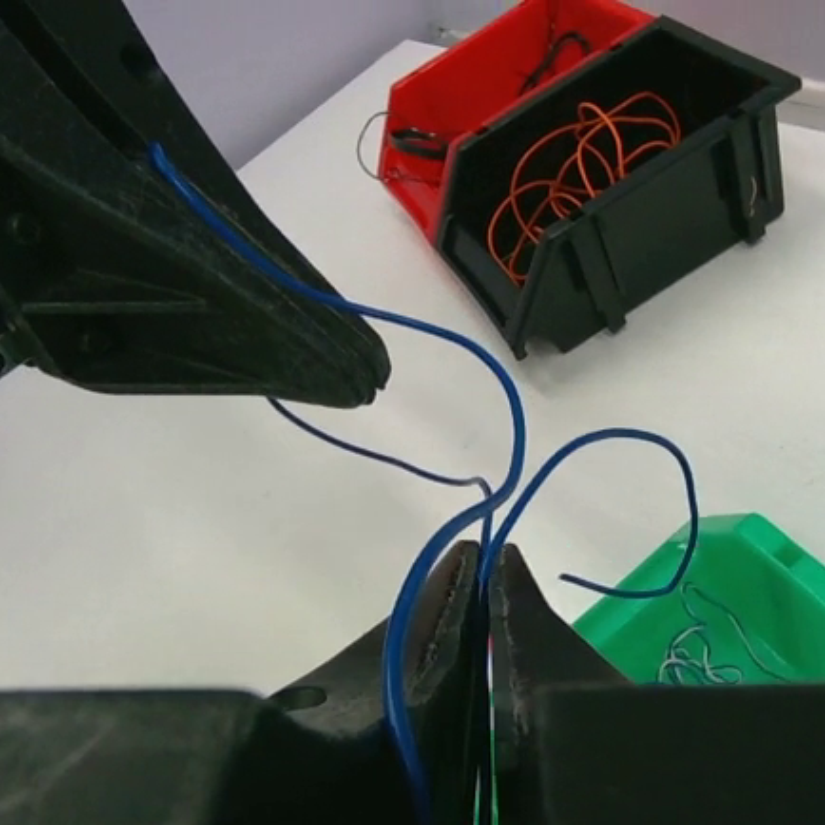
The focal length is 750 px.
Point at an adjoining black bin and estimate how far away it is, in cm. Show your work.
Position in the image: (709, 194)
Endpoints: (467, 282), (790, 74)
Size in the image = sqrt((790 - 467)^2 + (282 - 74)^2) = 384 px
Physical size: about 18.9 cm
Depth = focal length * physical size / size in the image = 750 * 18.9 / 384 = 36.9 cm
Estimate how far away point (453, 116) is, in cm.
51.6
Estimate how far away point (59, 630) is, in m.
0.430
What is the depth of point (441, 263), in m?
0.500
